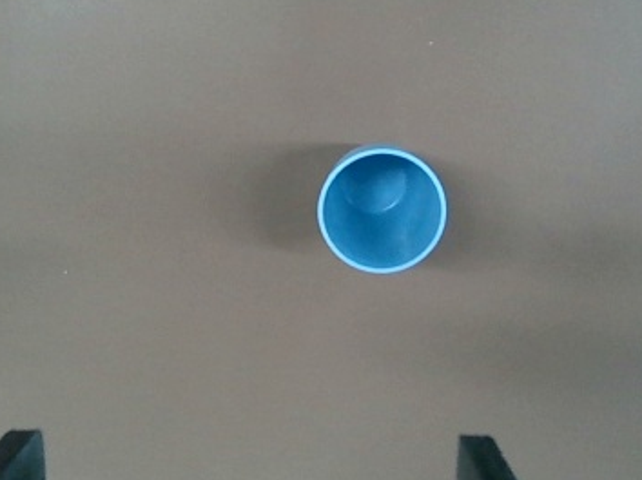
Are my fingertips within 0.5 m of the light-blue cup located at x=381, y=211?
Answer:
Yep.
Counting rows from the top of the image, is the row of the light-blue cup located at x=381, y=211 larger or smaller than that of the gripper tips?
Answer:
Smaller.
